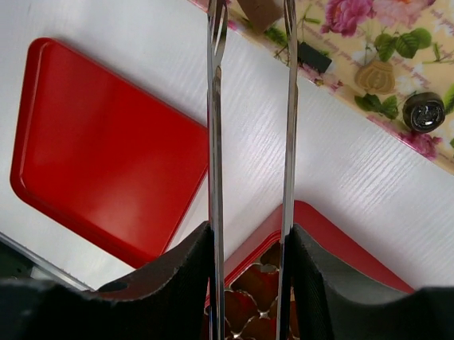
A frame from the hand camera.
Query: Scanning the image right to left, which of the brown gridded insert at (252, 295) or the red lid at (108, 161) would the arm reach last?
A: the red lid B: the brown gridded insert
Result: A
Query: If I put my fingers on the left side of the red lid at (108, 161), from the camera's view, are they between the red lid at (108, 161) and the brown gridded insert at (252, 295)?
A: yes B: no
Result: B
